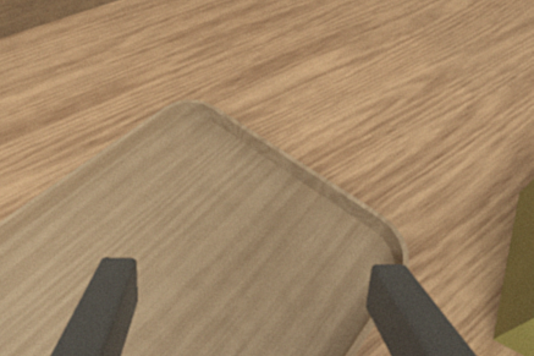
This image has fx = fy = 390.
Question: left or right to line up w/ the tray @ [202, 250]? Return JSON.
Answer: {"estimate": "left"}

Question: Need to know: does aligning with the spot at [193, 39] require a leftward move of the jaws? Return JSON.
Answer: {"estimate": true}

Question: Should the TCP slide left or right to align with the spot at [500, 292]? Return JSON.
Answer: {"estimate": "right"}

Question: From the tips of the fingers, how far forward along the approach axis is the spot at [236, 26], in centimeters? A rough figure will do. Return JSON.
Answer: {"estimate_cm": 29}

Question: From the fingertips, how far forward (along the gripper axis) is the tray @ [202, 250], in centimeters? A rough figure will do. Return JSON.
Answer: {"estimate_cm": 10}

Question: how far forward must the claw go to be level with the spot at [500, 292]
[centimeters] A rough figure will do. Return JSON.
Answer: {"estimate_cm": 8}

